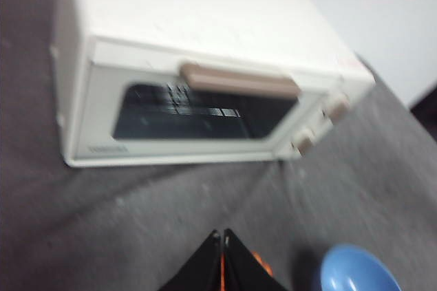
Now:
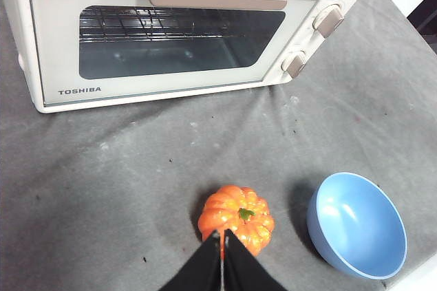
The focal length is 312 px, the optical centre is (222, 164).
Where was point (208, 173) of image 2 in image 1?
hidden
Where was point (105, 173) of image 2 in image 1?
[117, 226]
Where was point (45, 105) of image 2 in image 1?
[74, 159]
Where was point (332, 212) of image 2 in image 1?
[337, 287]
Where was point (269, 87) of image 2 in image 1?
[278, 159]
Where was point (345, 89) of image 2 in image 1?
[350, 168]
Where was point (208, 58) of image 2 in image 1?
[224, 129]
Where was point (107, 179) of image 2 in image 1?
[118, 233]
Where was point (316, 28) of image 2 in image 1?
[323, 112]
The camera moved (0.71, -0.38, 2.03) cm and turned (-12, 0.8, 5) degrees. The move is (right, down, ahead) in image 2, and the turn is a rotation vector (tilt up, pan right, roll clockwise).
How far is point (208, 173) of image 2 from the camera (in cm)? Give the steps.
In image 1: hidden, so can't triangulate
Depth ≈ 40.1 cm
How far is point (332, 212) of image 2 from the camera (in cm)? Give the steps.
In image 1: (337, 287)
Lens distortion: small
Without the rotation = (337, 287) rotated by (12, -0.8, -5) degrees = (333, 207)
Shift in y = 207 - 212 = -5 px, too small to triangulate
Depth ≈ 45.1 cm
